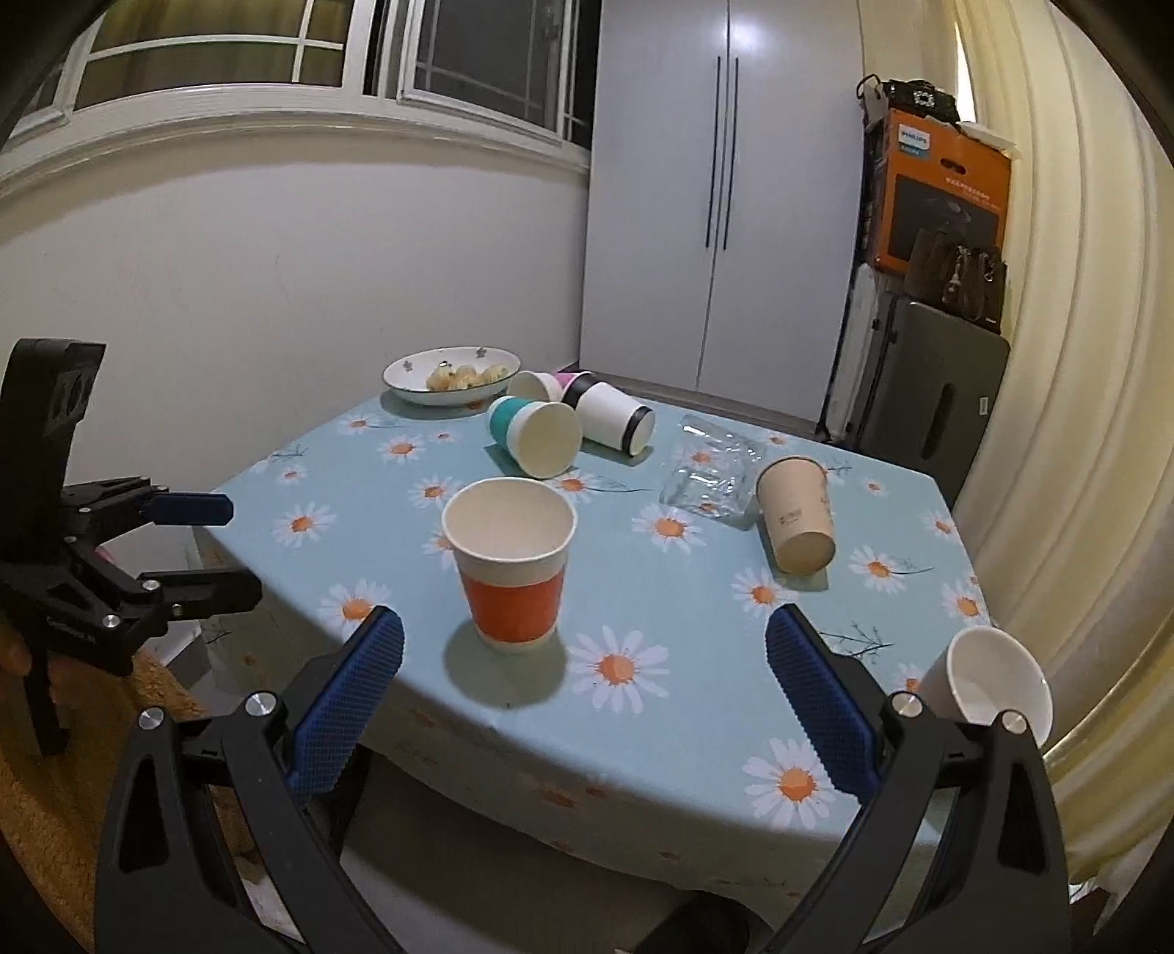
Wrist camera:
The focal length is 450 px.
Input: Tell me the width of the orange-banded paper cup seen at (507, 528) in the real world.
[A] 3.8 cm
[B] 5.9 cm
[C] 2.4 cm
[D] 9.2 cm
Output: [B] 5.9 cm
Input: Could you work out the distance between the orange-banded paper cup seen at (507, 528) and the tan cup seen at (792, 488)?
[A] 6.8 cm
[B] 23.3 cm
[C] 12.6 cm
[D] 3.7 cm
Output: [B] 23.3 cm
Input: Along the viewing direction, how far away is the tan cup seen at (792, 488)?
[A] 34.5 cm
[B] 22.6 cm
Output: [A] 34.5 cm
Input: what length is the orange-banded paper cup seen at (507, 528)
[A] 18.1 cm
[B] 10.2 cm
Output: [B] 10.2 cm
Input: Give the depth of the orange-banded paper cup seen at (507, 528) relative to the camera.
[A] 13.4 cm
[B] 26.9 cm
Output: [B] 26.9 cm
